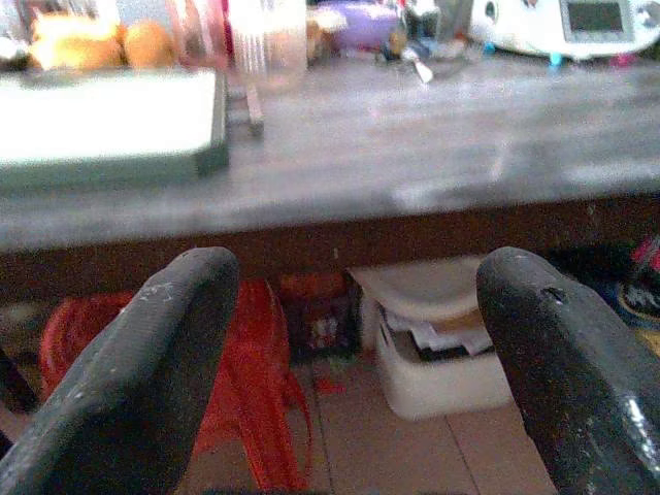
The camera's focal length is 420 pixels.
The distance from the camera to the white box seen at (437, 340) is 80.6 cm.
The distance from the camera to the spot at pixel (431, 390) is 87.6 cm.
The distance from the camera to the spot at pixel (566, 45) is 66.3 cm.
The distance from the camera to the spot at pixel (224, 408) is 52.7 cm.
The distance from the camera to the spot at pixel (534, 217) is 33.2 cm.
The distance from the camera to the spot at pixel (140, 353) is 6.1 cm.
